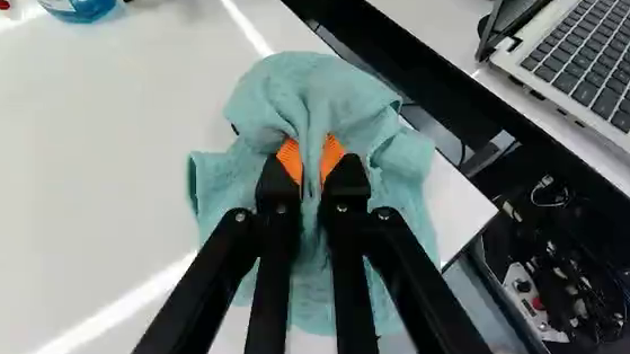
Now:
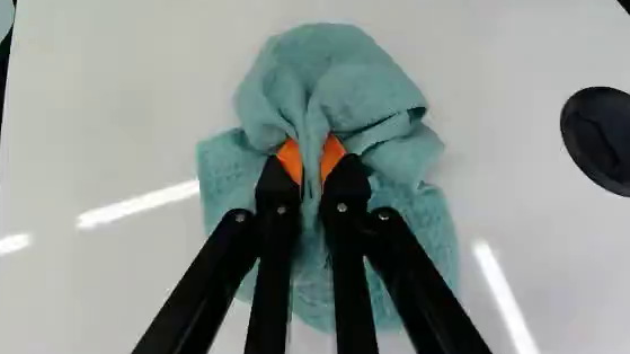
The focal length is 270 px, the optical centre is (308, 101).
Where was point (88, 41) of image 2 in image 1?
out of view
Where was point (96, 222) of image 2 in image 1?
out of view
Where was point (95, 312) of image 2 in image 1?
out of view
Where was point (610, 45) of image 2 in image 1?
[281, 41]
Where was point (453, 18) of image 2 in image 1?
[161, 47]
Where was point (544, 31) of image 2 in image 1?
[232, 42]
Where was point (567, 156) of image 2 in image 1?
[231, 128]
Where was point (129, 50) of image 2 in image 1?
out of view
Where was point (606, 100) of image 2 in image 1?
hidden
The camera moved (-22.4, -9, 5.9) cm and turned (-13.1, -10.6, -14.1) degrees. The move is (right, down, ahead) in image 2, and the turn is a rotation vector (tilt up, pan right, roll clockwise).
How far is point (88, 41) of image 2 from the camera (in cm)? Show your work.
Match in image 1: out of view, so can't triangulate
Estimated depth ≈ 27.0 cm
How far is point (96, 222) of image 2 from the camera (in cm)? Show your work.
Match in image 1: out of view, so can't triangulate
Estimated depth ≈ 20.7 cm
